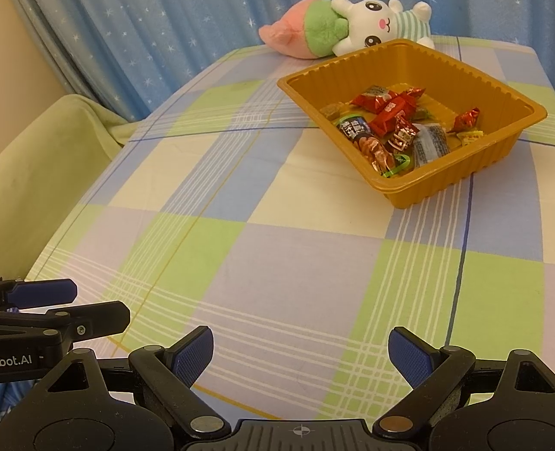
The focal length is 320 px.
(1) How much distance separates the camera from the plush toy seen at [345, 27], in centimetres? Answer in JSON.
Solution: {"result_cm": 51.1}
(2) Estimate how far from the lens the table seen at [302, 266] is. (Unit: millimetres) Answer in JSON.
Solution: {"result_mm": 286}
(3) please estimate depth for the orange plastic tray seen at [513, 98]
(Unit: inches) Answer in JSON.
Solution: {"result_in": 10.0}
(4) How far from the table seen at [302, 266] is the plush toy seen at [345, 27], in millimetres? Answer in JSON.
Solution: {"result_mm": 476}
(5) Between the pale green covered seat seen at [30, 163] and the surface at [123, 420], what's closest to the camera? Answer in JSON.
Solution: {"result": "surface at [123, 420]"}
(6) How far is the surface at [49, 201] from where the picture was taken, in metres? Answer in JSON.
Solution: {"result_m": 1.127}
